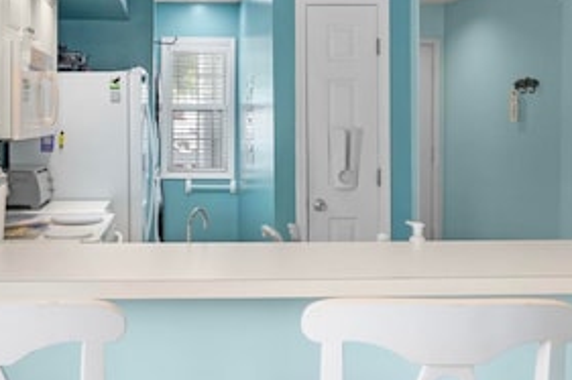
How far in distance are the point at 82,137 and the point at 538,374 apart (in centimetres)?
339

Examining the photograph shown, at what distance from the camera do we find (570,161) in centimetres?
458

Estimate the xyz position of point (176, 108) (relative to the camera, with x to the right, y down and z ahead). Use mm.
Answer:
(-959, -709, 5931)

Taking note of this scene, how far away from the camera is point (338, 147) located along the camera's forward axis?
4088 mm

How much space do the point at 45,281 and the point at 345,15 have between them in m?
3.02

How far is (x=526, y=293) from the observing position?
5.18 ft

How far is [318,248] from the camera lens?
1.87m

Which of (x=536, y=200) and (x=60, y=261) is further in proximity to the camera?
(x=536, y=200)

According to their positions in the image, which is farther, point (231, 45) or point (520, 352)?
point (231, 45)

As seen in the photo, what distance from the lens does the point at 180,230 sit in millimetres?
5964

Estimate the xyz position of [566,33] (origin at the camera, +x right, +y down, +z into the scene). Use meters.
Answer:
(1.74, -1.00, 4.57)

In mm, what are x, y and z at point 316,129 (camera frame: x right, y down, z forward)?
(165, -359, 4067)

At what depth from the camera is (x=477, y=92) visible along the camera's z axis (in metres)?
6.10

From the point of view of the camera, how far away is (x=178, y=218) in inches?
233

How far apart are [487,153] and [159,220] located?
2.70m

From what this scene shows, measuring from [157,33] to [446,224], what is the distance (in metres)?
3.18

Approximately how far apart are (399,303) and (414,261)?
0.66 metres

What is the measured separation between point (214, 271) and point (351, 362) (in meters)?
0.41

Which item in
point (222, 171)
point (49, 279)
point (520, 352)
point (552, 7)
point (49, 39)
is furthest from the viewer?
point (222, 171)

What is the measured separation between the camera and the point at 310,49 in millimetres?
4020

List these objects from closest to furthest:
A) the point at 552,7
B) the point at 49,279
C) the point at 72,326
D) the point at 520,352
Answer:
the point at 72,326 < the point at 49,279 < the point at 520,352 < the point at 552,7

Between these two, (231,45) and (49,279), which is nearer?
(49,279)

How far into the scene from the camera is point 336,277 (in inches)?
60.5
